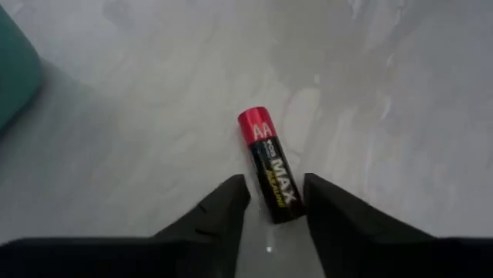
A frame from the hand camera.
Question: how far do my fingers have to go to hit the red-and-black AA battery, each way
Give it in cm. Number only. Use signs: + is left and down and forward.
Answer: [-0.1, -0.7, -0.9]

